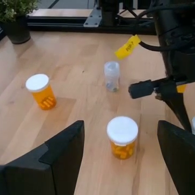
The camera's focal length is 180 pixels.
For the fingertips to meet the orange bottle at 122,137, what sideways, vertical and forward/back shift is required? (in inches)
Right by 0.6 in; down by 3.1 in; forward by 4.5 in.

